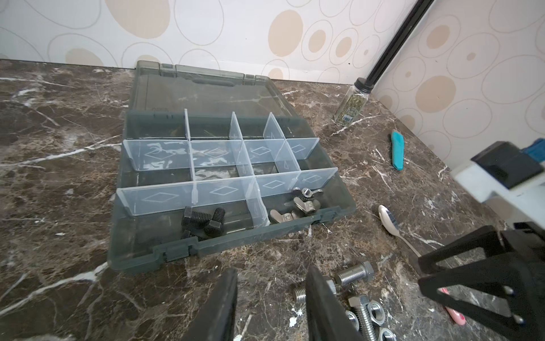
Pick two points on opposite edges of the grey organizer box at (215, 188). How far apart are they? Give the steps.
Actual size: about 29.6 cm
Endpoints: (116, 191), (344, 186)
Apparent size = sqrt((344 - 116)^2 + (191 - 186)^2) = 228 px
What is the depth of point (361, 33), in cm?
61.0
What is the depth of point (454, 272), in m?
0.178
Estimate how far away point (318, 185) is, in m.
0.333
